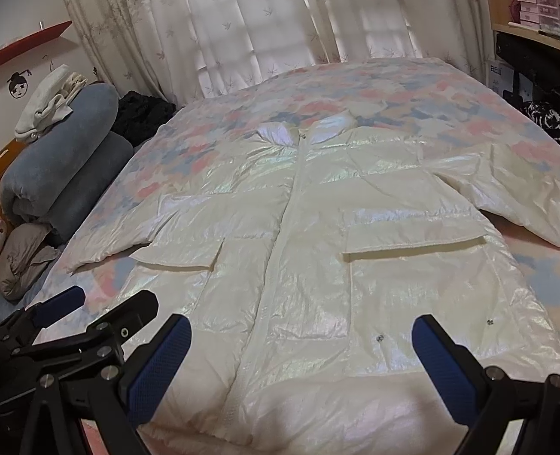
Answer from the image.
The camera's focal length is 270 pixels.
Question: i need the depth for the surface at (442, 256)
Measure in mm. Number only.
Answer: 256

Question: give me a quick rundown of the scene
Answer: A puffer jacket is spread out on a patterned cover with its sleeves out to the sides. Curtains hang behind it, and there are cushions and bundled fabric off to the left. The gripper's two fingers show at the bottom corners.

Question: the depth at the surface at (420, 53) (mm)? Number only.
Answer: 1049

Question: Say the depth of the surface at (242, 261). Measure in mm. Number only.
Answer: 352

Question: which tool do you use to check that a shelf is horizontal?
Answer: A spirit level

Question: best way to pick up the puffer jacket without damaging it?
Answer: Pinch a fold of the fabric gently and lift slowly so the shell doesn't snag or tear.

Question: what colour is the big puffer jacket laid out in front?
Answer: It's a shiny, pearly white.

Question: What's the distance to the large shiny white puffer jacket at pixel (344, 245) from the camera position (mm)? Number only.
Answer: 318

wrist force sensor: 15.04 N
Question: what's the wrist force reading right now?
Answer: 15.04 N

